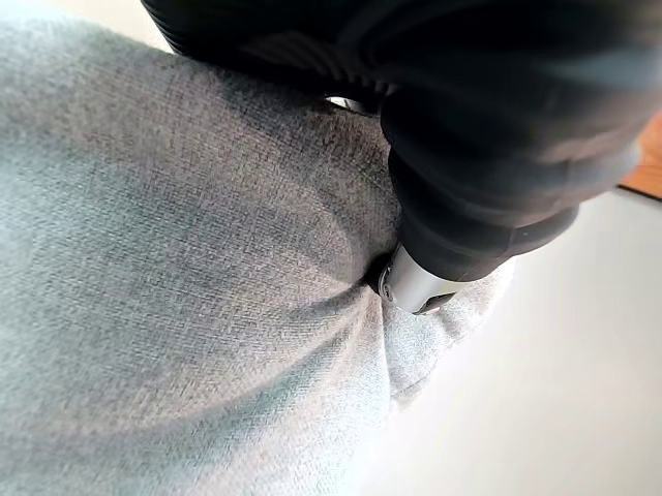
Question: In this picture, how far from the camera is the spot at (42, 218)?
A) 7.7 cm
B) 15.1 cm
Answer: A)

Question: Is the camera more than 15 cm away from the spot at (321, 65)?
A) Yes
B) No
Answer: B)

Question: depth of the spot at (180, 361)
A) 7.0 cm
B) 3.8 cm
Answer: A)

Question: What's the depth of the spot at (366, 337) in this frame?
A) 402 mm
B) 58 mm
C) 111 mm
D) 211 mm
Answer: C)

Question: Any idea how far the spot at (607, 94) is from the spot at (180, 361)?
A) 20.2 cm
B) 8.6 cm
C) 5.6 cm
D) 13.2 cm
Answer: B)

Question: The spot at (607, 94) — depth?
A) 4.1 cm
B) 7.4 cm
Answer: A)

